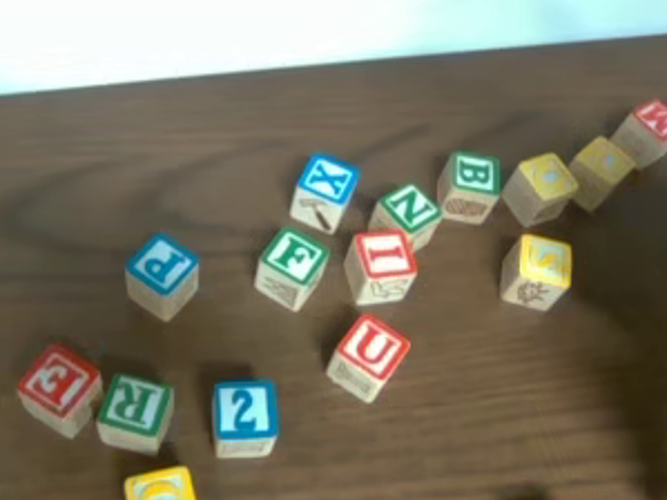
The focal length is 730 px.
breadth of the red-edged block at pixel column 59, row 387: 3.6 cm.
